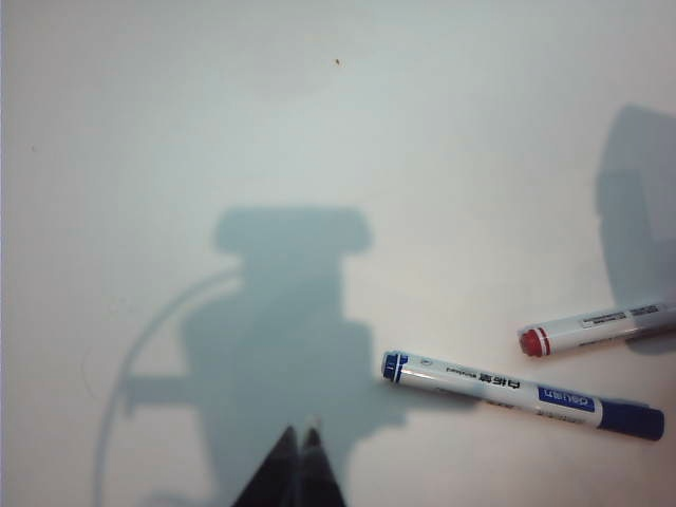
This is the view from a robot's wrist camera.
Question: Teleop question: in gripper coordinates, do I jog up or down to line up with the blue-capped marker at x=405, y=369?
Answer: Down.

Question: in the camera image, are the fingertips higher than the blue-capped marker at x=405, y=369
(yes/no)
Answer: No.

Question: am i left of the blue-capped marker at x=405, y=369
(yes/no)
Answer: Yes.

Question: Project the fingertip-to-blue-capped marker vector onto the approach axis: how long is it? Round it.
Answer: 0.13 m.

